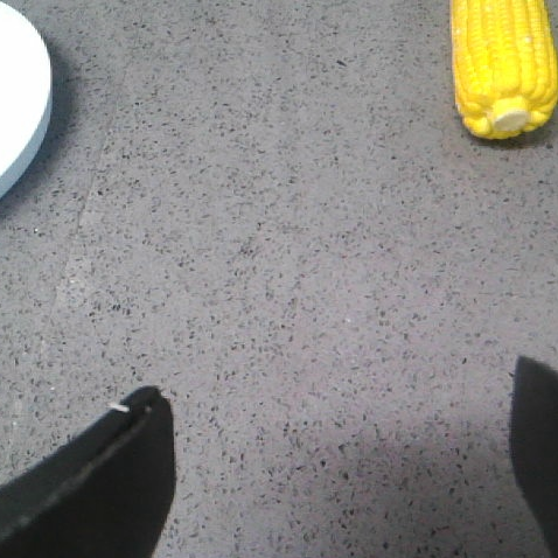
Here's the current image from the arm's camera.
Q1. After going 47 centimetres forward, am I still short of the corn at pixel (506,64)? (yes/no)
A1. No.

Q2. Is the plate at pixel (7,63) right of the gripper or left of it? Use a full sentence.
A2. Aligning the TCP with the plate at pixel (7,63) requires a shift to the left.

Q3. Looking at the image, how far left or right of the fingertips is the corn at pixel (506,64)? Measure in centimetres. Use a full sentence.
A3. The off-center distance of the corn at pixel (506,64) from the gripper centerline is 7.7 centimetres right.

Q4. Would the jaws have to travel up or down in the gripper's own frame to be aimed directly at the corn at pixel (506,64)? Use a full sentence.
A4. In gripper coordinates, pointing straight at the corn at pixel (506,64) requires the gripper to move up.

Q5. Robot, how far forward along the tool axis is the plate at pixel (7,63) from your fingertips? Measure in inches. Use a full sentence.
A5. Measured along the approach axis, the fingertips are short of the plate at pixel (7,63) by 9.8 inches.

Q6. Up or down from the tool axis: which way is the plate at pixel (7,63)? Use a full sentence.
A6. To aim directly at the plate at pixel (7,63), the end effector must shift, in its own frame, up.

